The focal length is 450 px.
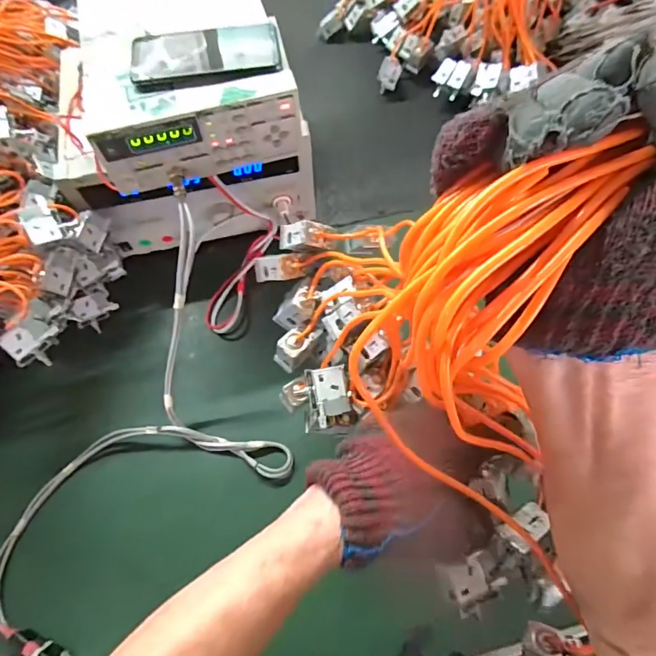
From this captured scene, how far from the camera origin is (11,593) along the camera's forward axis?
0.503 metres

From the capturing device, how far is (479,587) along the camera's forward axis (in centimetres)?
34.9

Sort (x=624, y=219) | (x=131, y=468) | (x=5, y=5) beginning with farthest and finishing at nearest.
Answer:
(x=5, y=5) > (x=131, y=468) > (x=624, y=219)

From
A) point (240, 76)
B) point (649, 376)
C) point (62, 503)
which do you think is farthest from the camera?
point (62, 503)

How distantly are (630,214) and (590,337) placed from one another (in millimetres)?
51

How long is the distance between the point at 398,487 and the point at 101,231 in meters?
0.489

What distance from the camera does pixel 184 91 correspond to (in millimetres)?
462

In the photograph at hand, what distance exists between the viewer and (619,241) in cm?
17.7

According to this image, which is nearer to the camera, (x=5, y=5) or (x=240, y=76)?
(x=240, y=76)

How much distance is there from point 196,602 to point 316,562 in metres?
0.074

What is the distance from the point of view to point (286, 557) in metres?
0.267

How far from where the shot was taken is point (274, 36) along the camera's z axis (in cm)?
48.5

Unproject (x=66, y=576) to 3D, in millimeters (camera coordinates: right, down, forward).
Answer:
(-321, 305, 554)

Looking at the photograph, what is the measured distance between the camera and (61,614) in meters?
0.541

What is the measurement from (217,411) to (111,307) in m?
0.203

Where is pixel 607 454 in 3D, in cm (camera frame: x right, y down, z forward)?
(13.6, 6.2, 21.9)

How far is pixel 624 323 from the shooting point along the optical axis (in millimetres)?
186

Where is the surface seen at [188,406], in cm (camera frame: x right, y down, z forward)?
(-18.7, 10.5, 60.3)

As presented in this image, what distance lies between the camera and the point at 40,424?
59.0 cm

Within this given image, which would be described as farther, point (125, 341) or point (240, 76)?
point (125, 341)

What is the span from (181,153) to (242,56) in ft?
0.391

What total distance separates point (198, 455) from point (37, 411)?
0.219 meters

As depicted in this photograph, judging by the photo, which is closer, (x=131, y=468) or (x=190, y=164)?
(x=190, y=164)
